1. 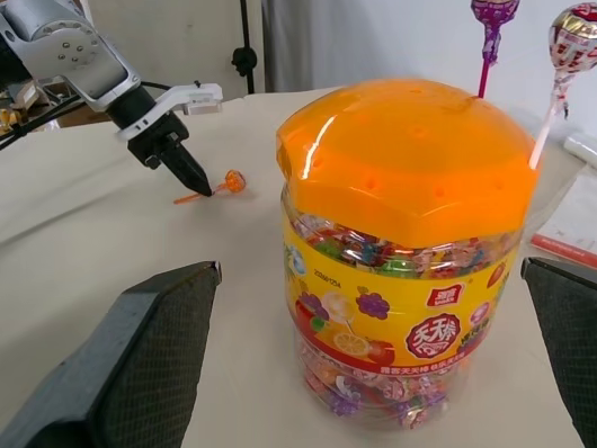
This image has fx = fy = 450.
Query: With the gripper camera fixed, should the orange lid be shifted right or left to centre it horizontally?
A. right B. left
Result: B. left
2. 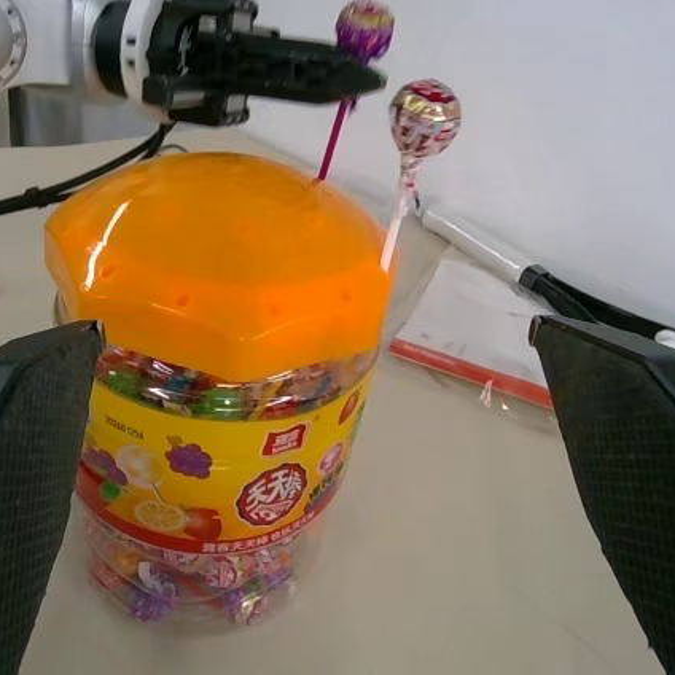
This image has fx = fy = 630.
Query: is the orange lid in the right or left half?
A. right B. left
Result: B. left
